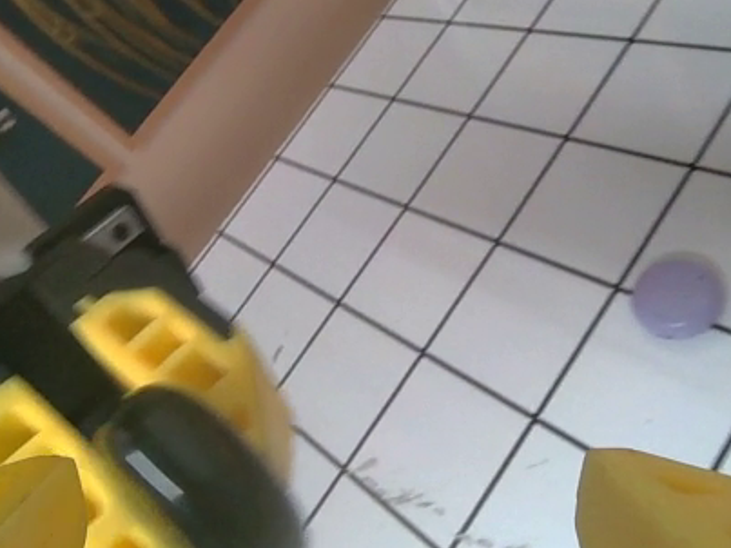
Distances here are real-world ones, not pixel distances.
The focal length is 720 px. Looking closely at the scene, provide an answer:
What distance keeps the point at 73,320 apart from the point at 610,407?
354 mm

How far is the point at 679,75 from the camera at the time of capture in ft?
1.757

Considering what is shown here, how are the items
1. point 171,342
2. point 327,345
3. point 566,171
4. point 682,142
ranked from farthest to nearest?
point 327,345
point 566,171
point 682,142
point 171,342

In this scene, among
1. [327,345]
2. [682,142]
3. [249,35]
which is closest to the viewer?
[682,142]

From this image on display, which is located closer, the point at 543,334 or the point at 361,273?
the point at 543,334

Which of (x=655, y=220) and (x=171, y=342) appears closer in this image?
(x=171, y=342)

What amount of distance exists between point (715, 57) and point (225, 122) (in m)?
0.480

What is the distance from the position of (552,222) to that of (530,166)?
60 mm

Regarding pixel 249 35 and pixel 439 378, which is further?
pixel 249 35

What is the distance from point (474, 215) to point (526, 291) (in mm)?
88

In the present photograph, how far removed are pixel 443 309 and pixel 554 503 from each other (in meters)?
0.161

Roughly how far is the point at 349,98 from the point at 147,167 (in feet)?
0.736

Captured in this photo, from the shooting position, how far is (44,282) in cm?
17.7

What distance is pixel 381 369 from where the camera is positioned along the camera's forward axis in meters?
0.544

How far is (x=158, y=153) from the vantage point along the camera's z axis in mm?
741

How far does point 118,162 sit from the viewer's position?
2.353ft

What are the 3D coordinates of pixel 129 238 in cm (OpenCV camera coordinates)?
(-7.1, -1.1, 21.0)

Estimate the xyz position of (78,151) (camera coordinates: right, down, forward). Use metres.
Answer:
(-0.285, -0.122, 0.688)

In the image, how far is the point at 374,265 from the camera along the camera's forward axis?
1.970 ft

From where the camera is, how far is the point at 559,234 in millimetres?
521

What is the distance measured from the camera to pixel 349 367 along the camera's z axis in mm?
561

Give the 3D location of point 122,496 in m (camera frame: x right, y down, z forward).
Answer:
(-0.048, 0.044, 0.141)

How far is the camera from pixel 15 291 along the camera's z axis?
178 mm
